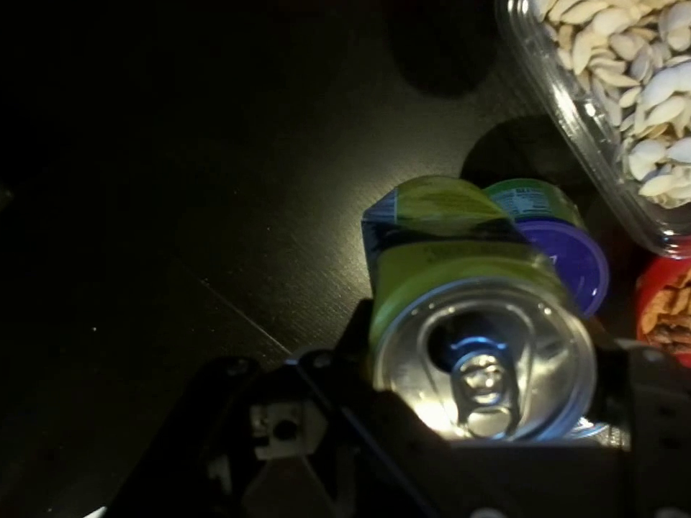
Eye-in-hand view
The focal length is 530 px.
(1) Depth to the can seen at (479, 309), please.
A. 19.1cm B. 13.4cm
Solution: B.
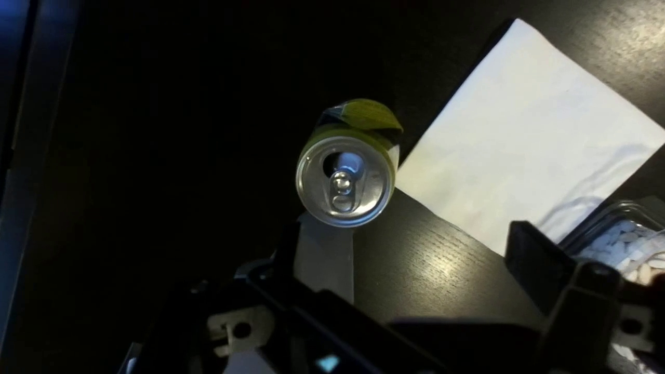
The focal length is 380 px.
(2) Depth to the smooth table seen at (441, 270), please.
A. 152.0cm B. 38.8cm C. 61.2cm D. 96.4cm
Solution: B.
